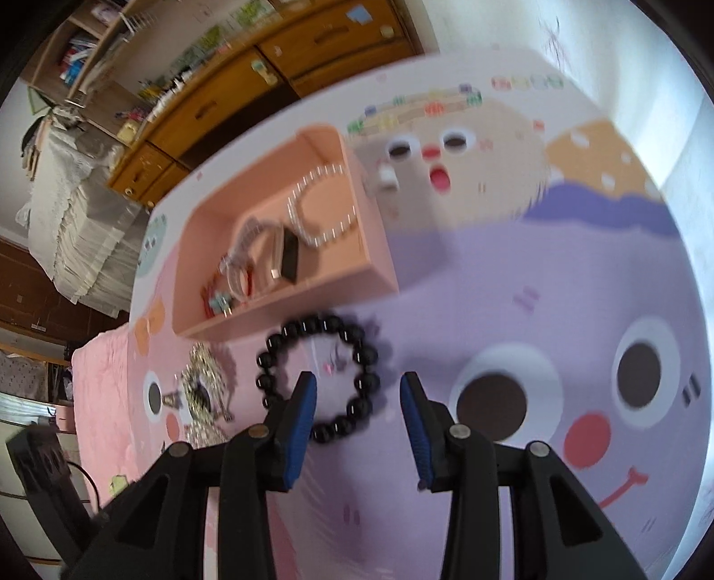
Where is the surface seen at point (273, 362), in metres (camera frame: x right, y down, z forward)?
(-0.059, 0.051, 0.182)

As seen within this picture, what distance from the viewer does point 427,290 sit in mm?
159

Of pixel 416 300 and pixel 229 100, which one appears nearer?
pixel 416 300

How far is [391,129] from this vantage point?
0.689 ft

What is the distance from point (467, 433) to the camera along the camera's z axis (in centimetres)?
7.0

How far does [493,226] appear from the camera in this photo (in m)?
0.153

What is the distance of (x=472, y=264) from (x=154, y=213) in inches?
20.95

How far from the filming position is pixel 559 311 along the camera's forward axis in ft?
0.403

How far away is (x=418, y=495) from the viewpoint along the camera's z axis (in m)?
0.124

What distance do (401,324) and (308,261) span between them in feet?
0.275

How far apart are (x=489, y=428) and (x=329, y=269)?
5.62 inches

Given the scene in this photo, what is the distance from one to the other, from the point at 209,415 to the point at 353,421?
0.144 metres

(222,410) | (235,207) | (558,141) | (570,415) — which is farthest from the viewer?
(235,207)

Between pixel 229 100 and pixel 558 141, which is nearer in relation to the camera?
pixel 558 141

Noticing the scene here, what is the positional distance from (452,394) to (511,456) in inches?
2.88

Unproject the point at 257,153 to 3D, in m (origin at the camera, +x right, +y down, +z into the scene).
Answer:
(-0.119, -0.165, 0.286)

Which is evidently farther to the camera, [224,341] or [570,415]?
[224,341]

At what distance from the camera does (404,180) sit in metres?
0.188

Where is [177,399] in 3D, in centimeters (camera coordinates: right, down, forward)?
(-19.3, 11.4, 23.1)

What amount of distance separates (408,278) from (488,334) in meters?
0.059

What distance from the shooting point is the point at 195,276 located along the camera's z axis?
8.73 inches

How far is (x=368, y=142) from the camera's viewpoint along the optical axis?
215 mm

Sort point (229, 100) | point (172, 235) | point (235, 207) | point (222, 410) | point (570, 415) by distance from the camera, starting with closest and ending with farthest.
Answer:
point (570, 415) < point (222, 410) < point (235, 207) < point (172, 235) < point (229, 100)
